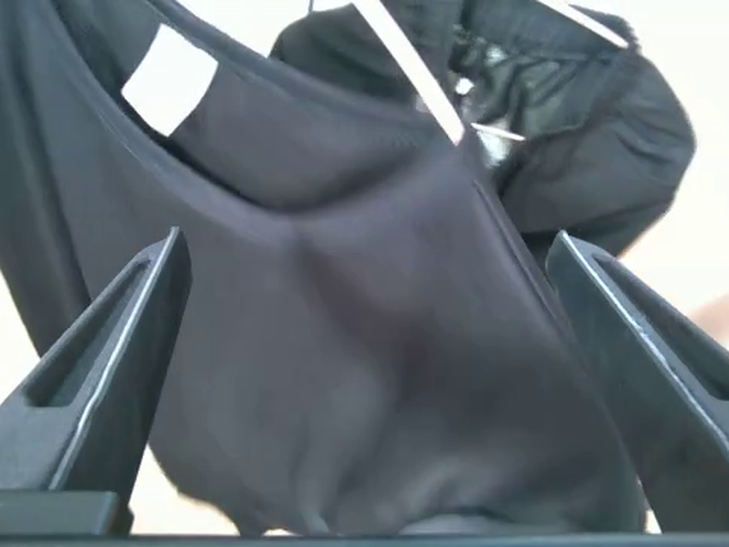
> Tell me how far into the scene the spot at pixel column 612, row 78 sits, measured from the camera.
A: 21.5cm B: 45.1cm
B: 45.1cm
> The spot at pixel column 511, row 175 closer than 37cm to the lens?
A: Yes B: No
B: No
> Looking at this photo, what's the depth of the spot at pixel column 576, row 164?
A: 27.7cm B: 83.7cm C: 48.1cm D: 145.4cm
C: 48.1cm
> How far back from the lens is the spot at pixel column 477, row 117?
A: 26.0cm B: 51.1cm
B: 51.1cm
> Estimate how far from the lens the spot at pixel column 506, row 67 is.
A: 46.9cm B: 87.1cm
A: 46.9cm
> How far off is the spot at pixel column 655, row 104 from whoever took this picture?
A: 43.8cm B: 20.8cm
A: 43.8cm
